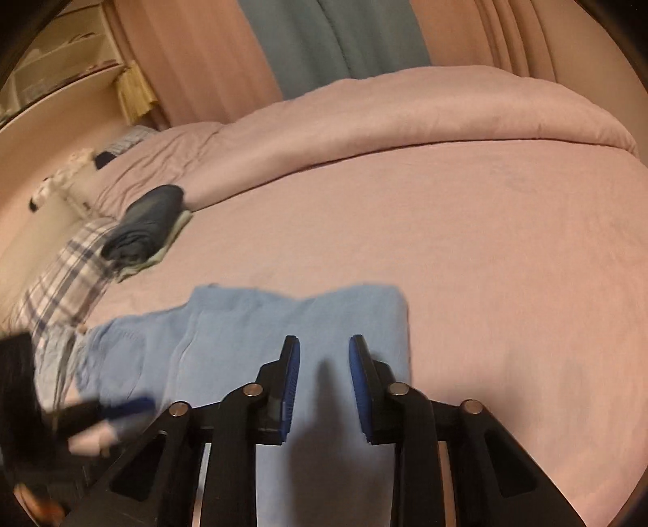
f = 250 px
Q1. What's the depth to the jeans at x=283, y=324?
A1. roughly 214mm

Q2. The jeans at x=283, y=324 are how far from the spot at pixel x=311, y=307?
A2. roughly 29mm

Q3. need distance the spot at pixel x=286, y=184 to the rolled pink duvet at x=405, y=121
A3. roughly 252mm

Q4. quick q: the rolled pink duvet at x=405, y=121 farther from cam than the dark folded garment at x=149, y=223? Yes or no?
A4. no

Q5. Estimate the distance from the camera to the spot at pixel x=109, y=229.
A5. roughly 595mm

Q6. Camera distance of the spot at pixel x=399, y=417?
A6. roughly 66mm

